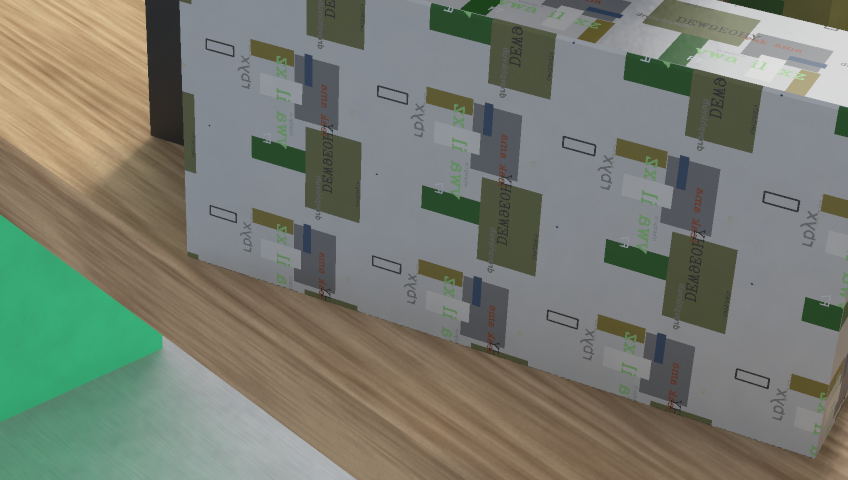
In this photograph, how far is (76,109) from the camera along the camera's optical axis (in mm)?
604

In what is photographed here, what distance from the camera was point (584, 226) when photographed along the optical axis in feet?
1.529

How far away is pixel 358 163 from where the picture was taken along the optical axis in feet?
1.605

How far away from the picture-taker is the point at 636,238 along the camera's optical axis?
18.13 inches

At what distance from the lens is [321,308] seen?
1.689 feet

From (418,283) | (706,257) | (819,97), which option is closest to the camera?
(819,97)

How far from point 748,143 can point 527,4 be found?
0.065 meters

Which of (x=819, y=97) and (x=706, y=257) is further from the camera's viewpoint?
(x=706, y=257)

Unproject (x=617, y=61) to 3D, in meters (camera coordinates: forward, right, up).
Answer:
(0.440, 0.045, 0.041)

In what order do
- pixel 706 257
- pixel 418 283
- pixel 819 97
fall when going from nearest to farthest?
1. pixel 819 97
2. pixel 706 257
3. pixel 418 283

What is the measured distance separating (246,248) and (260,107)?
1.78 inches

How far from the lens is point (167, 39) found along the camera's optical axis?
0.569 meters

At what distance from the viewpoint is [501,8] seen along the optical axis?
45.5 centimetres

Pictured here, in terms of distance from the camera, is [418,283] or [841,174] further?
[418,283]

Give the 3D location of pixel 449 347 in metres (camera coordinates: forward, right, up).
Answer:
(0.502, 0.007, -0.028)

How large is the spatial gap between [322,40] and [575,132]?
0.070 metres

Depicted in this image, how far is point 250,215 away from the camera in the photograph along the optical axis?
51.5 centimetres

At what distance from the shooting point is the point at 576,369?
488mm

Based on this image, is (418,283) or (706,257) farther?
(418,283)

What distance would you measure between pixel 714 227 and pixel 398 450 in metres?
0.098

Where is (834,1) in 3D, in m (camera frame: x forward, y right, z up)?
(0.636, 0.137, 0.080)

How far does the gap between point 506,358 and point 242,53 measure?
0.105m

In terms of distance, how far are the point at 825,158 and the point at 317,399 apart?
151 mm
